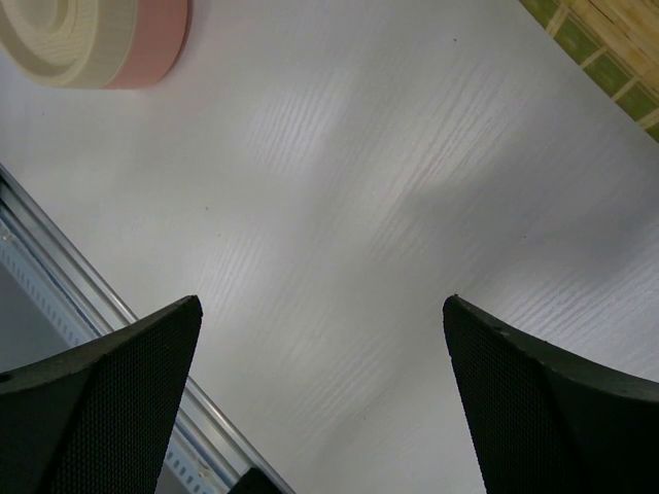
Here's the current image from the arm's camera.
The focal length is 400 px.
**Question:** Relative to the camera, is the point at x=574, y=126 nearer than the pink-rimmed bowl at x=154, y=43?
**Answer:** yep

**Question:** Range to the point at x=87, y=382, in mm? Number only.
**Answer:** 81

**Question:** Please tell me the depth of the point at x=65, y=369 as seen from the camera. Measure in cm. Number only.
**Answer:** 8

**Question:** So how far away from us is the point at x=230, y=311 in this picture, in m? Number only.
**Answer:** 0.31

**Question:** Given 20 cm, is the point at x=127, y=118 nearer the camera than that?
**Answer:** nope

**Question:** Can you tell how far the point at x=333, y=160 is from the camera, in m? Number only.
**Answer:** 0.23

